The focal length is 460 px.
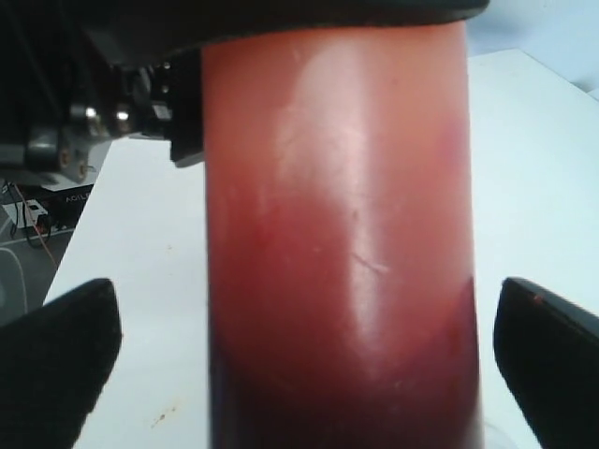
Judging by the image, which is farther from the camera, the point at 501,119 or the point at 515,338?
the point at 501,119

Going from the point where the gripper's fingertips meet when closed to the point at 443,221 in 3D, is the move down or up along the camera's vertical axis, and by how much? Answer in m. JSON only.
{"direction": "up", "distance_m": 0.031}

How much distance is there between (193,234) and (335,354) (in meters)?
0.452

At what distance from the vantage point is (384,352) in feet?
0.287

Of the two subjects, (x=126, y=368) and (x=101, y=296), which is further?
(x=126, y=368)

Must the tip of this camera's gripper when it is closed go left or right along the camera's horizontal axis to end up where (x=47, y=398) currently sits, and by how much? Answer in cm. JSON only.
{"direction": "left", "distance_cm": 5.1}

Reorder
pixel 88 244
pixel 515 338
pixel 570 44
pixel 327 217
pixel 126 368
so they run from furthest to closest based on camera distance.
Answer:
pixel 570 44 > pixel 88 244 > pixel 126 368 > pixel 515 338 > pixel 327 217

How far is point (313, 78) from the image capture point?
84 millimetres

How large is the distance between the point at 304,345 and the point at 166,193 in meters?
0.534

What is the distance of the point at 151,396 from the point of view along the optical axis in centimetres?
37.0

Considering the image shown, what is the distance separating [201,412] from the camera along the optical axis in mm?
354

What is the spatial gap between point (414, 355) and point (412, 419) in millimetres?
12

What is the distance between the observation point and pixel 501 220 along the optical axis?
0.470 m

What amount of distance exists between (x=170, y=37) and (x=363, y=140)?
3.8cm

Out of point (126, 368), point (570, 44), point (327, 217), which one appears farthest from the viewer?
point (570, 44)

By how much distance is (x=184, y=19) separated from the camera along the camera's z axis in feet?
0.256

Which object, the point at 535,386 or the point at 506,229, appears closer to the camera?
the point at 535,386

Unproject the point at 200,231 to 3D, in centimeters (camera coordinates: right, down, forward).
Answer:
(-11.1, 2.8, 52.2)

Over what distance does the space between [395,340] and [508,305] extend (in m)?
0.042

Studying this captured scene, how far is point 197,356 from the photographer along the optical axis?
15.45 inches

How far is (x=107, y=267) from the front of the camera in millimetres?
494

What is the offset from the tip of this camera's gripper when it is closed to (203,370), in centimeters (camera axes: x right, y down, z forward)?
(-8.0, 10.1, 26.1)

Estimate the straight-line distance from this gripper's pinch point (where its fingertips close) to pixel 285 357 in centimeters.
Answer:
3.3

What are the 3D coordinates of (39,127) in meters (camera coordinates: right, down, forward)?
(-0.055, -0.017, 0.100)

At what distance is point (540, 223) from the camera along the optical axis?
45.9cm

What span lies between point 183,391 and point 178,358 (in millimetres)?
32

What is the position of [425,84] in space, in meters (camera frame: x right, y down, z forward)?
(0.024, -0.023, 0.088)
